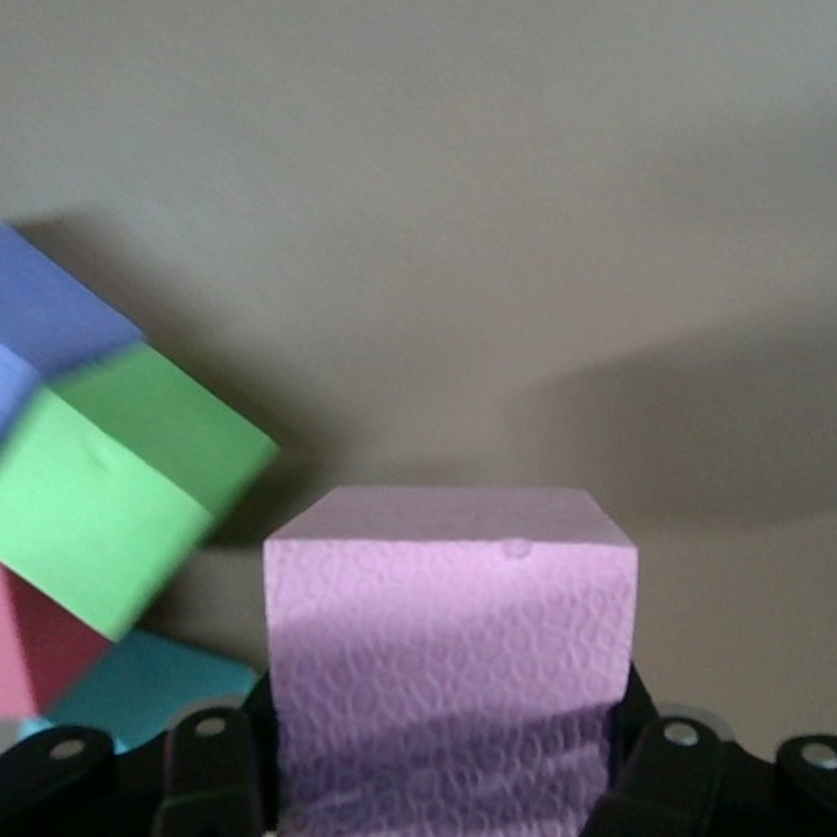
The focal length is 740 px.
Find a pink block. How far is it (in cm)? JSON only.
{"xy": [453, 623], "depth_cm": 11.6}
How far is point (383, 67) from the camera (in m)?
0.238
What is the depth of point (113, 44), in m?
0.241
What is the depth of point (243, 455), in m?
0.253
